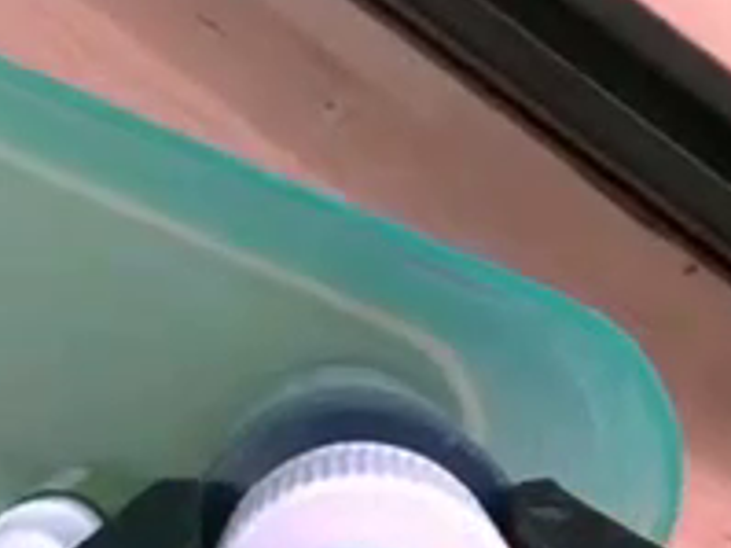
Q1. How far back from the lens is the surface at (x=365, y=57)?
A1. Around 18.8 centimetres

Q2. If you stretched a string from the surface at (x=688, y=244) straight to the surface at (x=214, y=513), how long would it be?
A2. Around 11.1 centimetres

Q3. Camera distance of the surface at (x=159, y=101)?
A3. Around 18.7 centimetres

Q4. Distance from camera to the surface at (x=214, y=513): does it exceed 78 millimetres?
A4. Yep

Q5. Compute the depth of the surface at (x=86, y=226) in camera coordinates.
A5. Around 18.6 centimetres

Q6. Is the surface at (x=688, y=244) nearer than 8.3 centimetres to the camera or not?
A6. Nope

